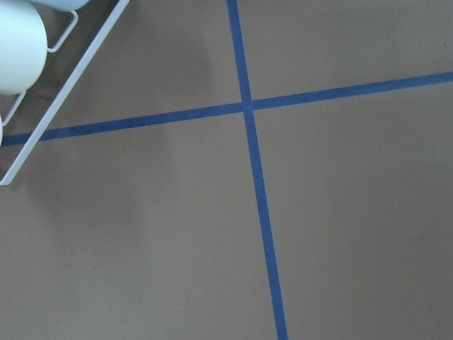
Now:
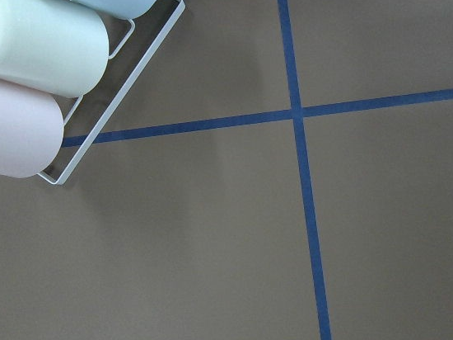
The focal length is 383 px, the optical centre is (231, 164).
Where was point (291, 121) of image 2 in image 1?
[241, 114]
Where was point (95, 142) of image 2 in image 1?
[41, 139]
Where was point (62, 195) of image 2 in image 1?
[8, 196]
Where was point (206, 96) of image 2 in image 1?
[155, 89]
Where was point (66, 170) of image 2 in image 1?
[10, 170]
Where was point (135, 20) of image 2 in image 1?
[78, 11]
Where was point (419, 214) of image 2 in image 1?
[367, 201]
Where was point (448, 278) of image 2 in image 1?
[394, 261]
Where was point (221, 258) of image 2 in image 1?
[176, 253]
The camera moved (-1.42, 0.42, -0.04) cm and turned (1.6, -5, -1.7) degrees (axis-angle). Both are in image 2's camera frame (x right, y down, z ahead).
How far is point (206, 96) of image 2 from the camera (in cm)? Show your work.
Match in image 1: (155, 89)
Lens distortion: small
Corrected for the turn = (155, 89) rotated by (-1.6, 5, 1.7) degrees = (192, 99)
Disparity in x = 192 − 206 = -14 px
Pixels from centre = 192 − 231 = -39 px
Depth = (focal length × move right − pixels from centre × move ahead) / disparity = (383 × (-1.42) − (-39) × (-0.04)) / (-14) = (-543.86 − 1.56) / (-14) = -545.42 / (-14) = 39.0 cm
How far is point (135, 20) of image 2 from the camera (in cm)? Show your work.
Match in image 1: (78, 11)
Lens distortion: small
Corrected for the turn = (78, 11) rotated by (-1.6, 5, 1.7) degrees = (121, 24)
Disparity in x = 121 − 135 = -14 px
Pixels from centre = 121 − 231 = -110 px
Depth = (focal length × move right − pixels from centre × move ahead) / disparity = (383 × (-1.42) − (-110) × (-0.04)) / (-14) = (-543.86 − 4.4) / (-14) = -548.26 / (-14) = 39.2 cm
